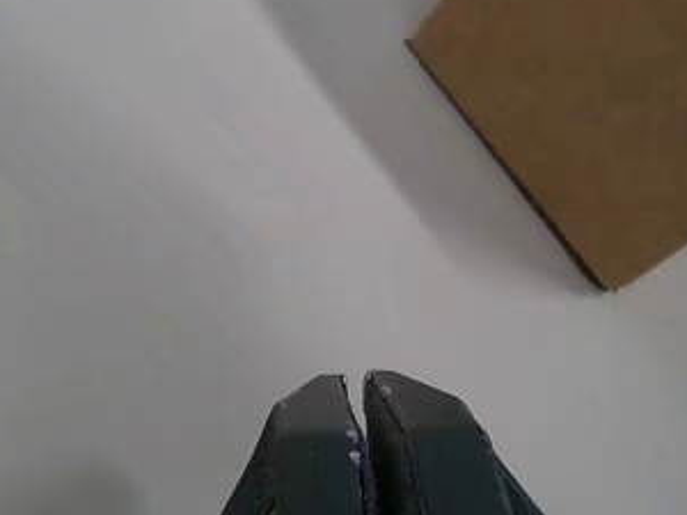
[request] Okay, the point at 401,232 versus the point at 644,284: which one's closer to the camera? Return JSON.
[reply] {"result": "point at 401,232"}
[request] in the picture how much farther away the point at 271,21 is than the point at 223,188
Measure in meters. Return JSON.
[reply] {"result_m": 0.030}
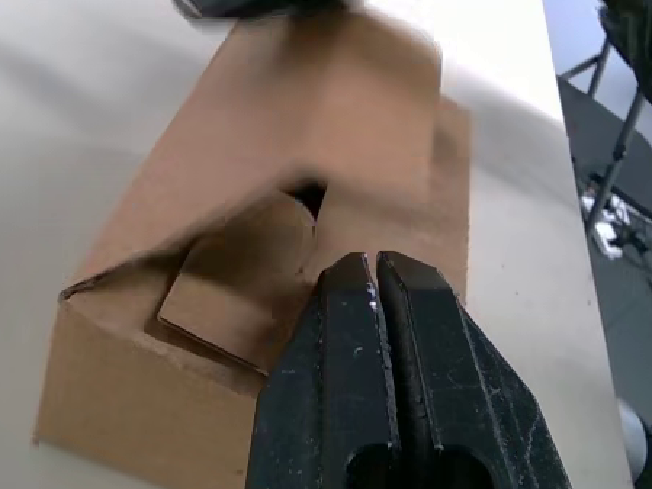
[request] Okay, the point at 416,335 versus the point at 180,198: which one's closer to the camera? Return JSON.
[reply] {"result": "point at 416,335"}
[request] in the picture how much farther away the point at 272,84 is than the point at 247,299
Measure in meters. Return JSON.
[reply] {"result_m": 0.022}
